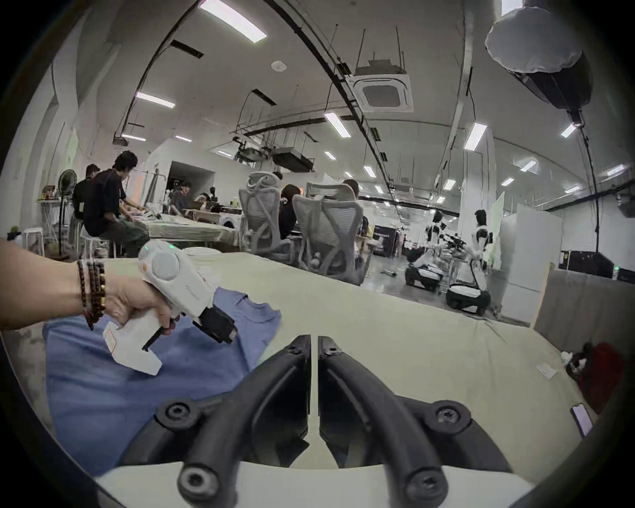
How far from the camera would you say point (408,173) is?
667.8 cm
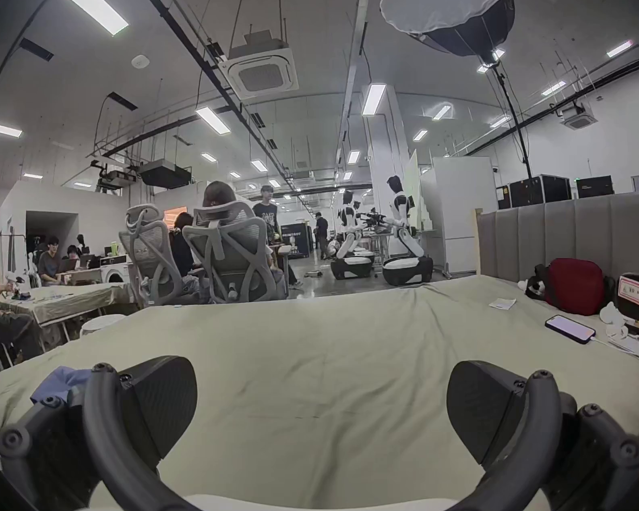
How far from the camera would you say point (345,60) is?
393.5 cm
